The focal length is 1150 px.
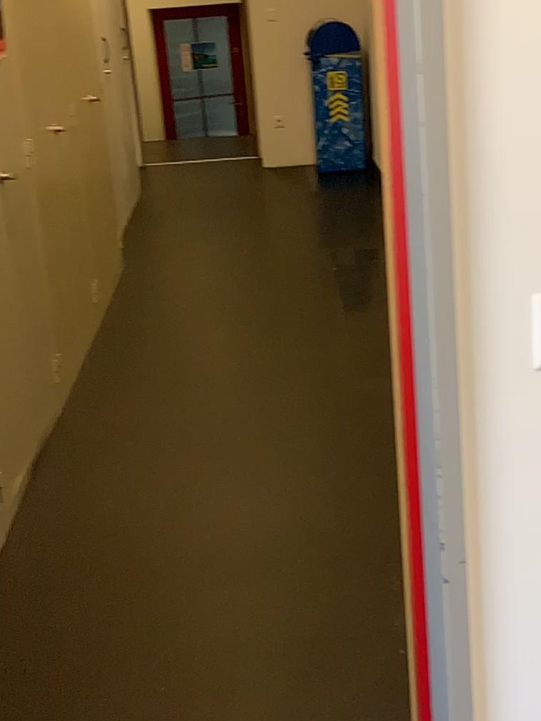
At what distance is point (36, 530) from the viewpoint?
3443mm

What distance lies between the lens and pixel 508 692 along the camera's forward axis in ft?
4.75

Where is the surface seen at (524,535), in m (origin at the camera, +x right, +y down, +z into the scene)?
(0.30, 0.21, 1.37)

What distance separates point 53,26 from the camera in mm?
4748

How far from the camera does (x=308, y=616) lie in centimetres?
289

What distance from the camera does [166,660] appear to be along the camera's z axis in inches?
109

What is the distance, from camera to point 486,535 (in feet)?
4.50

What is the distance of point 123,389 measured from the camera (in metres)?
4.48

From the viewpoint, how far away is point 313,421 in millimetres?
4047

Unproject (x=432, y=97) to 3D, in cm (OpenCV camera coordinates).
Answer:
(17, -28, 120)

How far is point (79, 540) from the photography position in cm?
336

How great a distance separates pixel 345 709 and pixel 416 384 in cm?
126

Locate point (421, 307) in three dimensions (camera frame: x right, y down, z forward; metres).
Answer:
(0.19, -0.07, 1.44)
